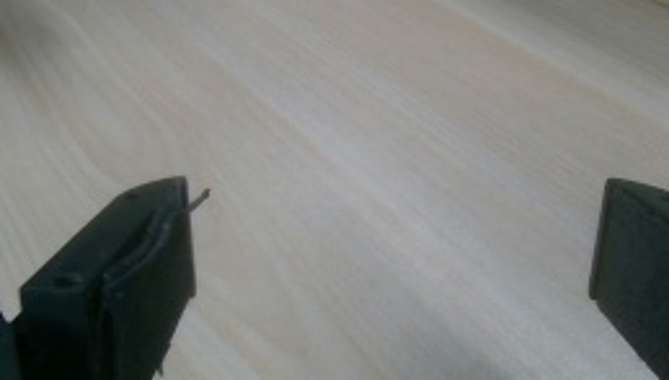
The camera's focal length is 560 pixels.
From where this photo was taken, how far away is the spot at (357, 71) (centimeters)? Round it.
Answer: 21
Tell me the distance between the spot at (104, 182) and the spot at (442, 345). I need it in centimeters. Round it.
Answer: 13
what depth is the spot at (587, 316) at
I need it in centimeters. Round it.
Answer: 15
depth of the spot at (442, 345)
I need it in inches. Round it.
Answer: 6
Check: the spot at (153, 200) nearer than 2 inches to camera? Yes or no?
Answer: No
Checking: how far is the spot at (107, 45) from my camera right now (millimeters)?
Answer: 235
